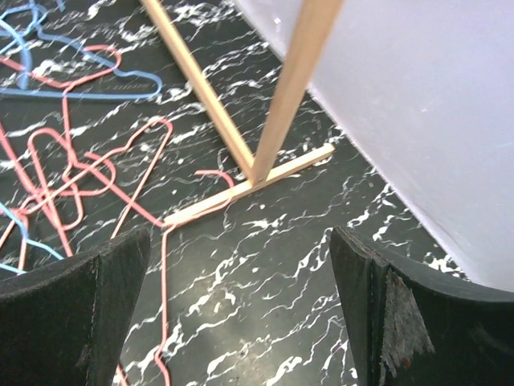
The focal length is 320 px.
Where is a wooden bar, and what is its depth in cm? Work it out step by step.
Location: (290, 168)
Edges: (167, 223), (333, 148)
Size in the image = √((333 − 167)² + (223 − 148)²) = 182 px
Actual size ≈ 27.1 cm
Distance from the camera = focal length × actual size ÷ size in the image = 320 × 27.1 ÷ 182 = 47.6 cm
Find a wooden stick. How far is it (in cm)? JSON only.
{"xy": [318, 15], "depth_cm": 19.0}
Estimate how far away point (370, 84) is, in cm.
45.5
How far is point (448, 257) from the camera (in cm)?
47.4
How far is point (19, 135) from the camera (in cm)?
43.7
